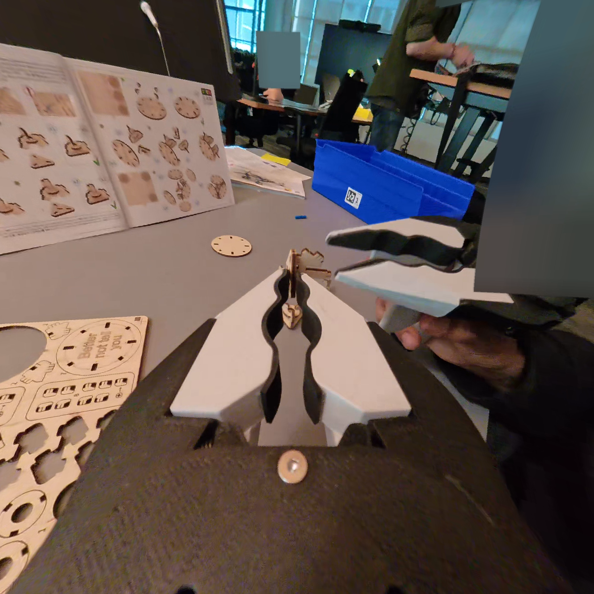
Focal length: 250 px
1. How far is the point at column 80, row 385 from where the picture was taken (centimetres)?
about 17.0 cm
2. How far is the point at column 395, row 224 from where the picture was taken (centimetres)?
about 16.0 cm
3. How far is the tan laser-cut wooden sheet at column 64, row 385 from where the picture was taken (centimetres)?
about 16.8 cm
4. How far is the point at column 212, row 579 from where the picture was taken (centimetres)?
about 3.8 cm
5. How far is the point at column 20, row 234 from where the picture was taken (centimetres)?
about 25.5 cm
6. How far is the point at column 189, row 372 from where the picture was taken (centimetres)?
about 7.4 cm
